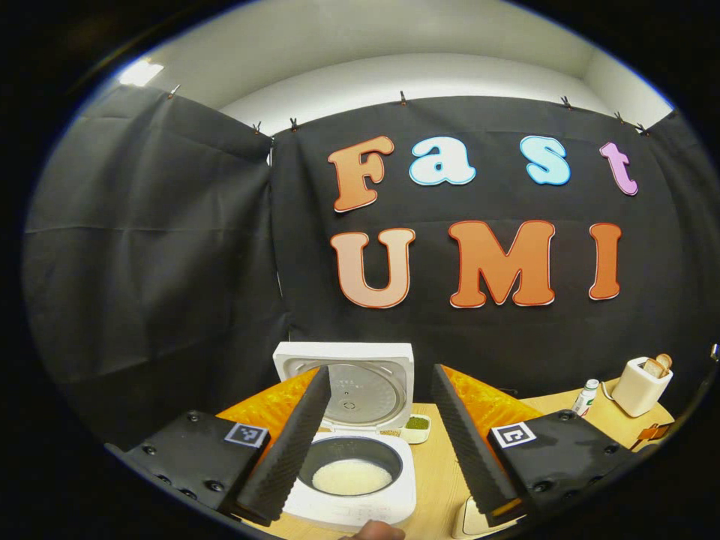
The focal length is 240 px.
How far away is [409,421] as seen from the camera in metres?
0.583

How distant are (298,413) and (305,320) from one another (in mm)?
988

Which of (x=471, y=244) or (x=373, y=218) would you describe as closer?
(x=471, y=244)

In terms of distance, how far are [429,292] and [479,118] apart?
0.782 metres

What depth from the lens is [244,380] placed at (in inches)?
29.75

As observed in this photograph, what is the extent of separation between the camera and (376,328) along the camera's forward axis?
856 millimetres

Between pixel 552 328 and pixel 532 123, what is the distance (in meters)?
0.839

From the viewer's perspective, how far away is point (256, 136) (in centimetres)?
100.7

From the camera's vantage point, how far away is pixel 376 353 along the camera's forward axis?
0.333 m

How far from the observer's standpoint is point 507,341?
0.615m

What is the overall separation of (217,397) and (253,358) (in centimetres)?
25.3

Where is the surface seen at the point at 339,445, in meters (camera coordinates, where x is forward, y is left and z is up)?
(0.371, 0.053, -0.415)

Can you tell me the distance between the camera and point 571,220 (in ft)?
1.680

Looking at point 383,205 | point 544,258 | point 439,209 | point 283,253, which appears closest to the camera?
point 544,258

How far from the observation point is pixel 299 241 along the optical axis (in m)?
1.026

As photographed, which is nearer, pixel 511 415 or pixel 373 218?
pixel 511 415

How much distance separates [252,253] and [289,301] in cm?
30.4

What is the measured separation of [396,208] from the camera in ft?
2.667

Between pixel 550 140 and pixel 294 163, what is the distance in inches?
43.90

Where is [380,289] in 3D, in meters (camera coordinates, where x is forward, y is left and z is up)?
(0.844, -0.073, -0.077)

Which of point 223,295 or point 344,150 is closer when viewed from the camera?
point 223,295

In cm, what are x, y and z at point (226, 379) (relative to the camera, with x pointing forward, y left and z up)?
(68.4, 48.9, -43.8)

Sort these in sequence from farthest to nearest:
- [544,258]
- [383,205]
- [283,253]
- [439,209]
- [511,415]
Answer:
1. [283,253]
2. [383,205]
3. [439,209]
4. [544,258]
5. [511,415]
